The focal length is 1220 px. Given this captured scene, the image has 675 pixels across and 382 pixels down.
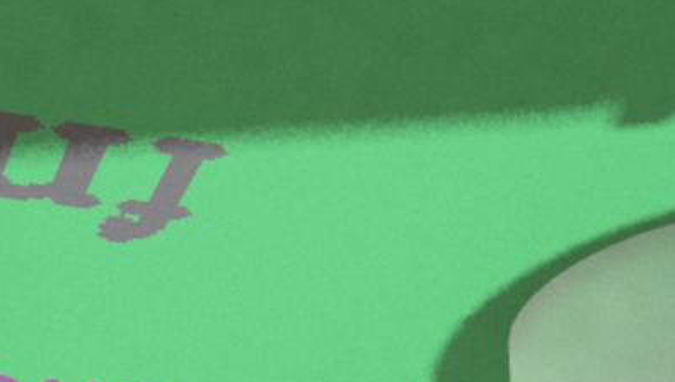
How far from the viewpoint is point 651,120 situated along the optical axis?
0.564ft

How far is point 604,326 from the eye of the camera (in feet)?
0.63

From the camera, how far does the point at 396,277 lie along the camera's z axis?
0.20 metres

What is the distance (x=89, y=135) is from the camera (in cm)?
15.7

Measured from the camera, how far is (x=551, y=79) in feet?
0.53
